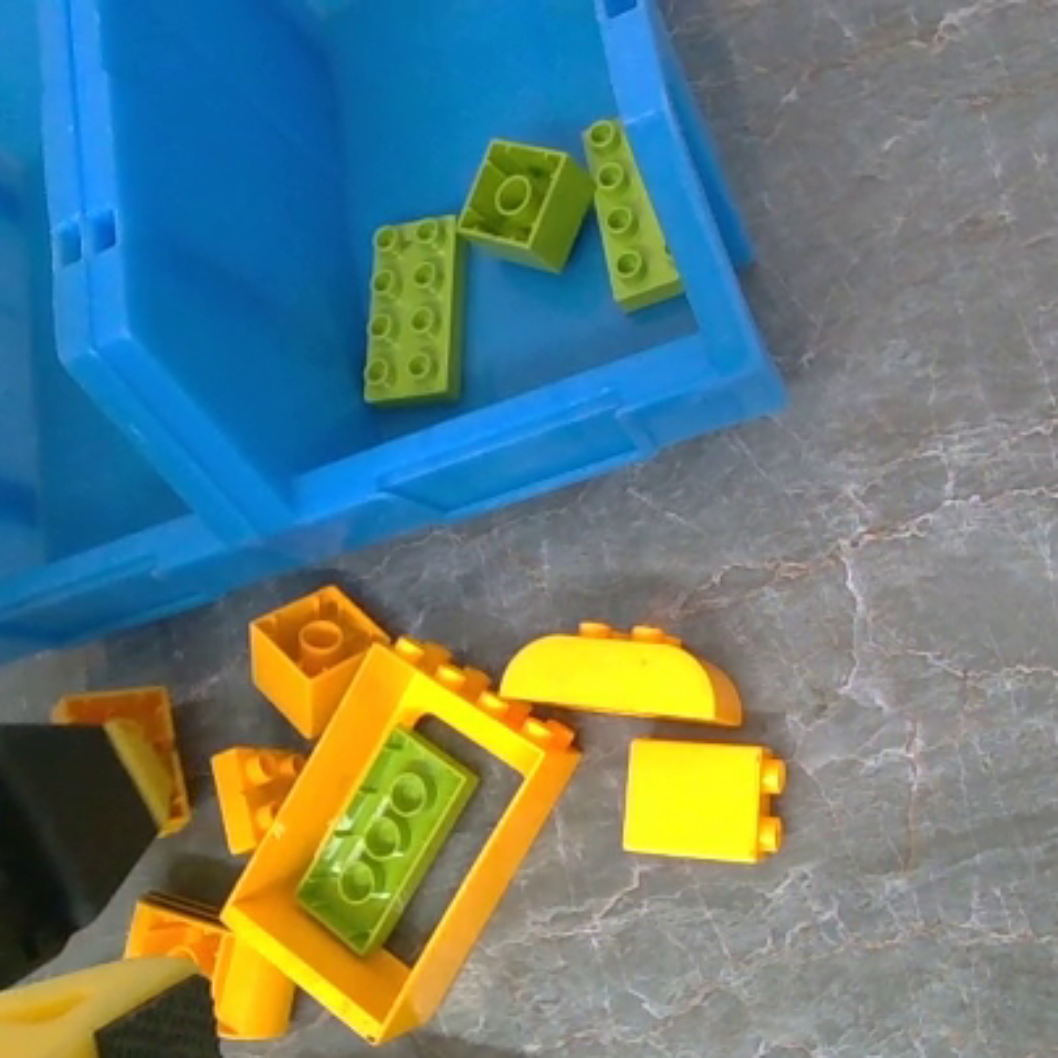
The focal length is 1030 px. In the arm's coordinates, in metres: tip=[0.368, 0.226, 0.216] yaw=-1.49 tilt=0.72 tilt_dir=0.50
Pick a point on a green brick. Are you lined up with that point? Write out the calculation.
Green brick: at (386, 834)
Spot straight below the gripper: (913, 884)
Gap right in the image ~ -0.160 m
Gap up in the image ~ 0.013 m
Image right, in the arm's axes = (cos(yaw), sin(yaw)) = (cos(-1.49), sin(-1.49)) = (0.081, -0.997)
Image up, in the arm's axes = (-sin(yaw), cos(yaw)) = (0.997, 0.081)
Move = gap right * image right + gap up * image up = -0.160 * (0.081, -0.997) + 0.013 * (0.997, 0.081) = (0.000, 0.161) m
New position = tip + move = (0.368, 0.226) + (0.000, 0.161) = (0.368, 0.387) m
Distance to move = sqrt(0.000**2 + 0.161**2) = 0.161 m
Lined up (within 0.02 m)? 0.161 >= 0.02, so no
